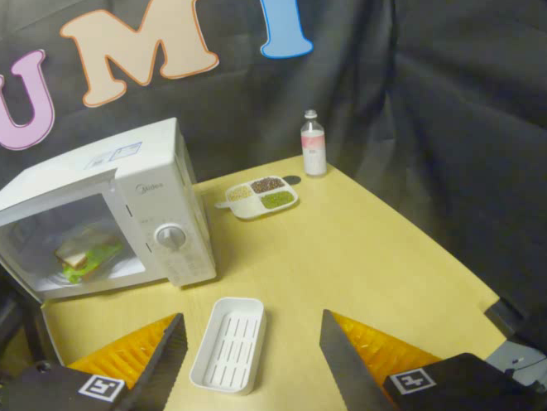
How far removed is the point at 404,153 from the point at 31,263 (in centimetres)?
121.3

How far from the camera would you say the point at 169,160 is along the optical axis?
0.300m

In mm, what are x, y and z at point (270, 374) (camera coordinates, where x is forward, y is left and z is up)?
(278, -2, -246)

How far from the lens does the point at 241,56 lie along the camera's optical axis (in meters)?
0.591

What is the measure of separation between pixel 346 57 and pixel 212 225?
2.246ft

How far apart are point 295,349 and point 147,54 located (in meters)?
0.743

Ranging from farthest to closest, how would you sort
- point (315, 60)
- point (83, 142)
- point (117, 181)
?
point (315, 60) > point (83, 142) > point (117, 181)

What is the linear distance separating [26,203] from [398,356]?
46.1 cm

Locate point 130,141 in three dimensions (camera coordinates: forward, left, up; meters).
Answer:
(0.408, 0.250, 0.131)

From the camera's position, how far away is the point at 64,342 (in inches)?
11.95

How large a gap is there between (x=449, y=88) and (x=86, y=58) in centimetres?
102.9

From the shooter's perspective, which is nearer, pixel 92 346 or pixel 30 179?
pixel 92 346

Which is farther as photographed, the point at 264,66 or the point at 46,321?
the point at 264,66

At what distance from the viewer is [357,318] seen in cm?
33.7

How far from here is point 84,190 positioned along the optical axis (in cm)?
29.8

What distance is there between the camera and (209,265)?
0.409 m

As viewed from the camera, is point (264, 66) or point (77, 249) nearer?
point (77, 249)

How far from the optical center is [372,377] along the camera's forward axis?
0.072 metres

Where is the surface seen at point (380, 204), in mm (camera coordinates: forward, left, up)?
(561, -239, 4)

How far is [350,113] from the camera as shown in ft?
2.675

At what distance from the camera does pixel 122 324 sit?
355 mm

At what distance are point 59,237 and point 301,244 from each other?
577mm

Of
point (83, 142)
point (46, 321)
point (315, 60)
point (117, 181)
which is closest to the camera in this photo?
point (117, 181)
